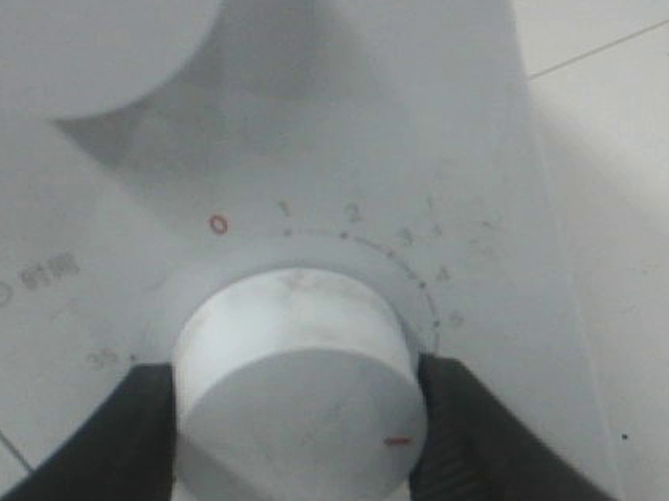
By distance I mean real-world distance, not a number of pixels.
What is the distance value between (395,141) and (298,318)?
0.028 m

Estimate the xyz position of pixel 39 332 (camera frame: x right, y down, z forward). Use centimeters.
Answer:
(-4.4, 1.2, 11.4)

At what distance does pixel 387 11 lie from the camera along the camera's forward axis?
99mm

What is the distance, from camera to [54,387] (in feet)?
0.395

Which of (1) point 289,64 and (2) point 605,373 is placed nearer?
(1) point 289,64

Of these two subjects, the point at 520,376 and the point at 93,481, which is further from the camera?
the point at 520,376

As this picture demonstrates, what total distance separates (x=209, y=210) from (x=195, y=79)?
0.019 metres

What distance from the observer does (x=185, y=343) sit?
0.115 metres

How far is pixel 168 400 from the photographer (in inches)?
4.20

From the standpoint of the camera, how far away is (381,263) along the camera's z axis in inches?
4.72

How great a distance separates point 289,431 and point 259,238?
27mm

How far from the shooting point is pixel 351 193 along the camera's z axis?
0.368 ft

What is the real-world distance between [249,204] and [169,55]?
1.33 inches

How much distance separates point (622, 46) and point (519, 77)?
1.075ft

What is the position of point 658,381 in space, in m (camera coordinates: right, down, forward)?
(0.093, 0.038, 0.236)

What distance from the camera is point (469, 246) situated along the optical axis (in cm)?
12.2

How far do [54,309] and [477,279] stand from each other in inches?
2.55

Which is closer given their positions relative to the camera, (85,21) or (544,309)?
(85,21)

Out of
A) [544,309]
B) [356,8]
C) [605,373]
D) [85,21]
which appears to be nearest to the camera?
[85,21]

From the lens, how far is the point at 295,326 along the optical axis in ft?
0.349

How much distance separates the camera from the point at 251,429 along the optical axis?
4.28 inches

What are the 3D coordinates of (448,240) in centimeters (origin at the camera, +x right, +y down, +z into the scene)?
(1.7, -0.2, 12.0)

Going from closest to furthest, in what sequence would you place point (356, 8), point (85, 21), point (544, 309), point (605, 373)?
point (85, 21)
point (356, 8)
point (544, 309)
point (605, 373)
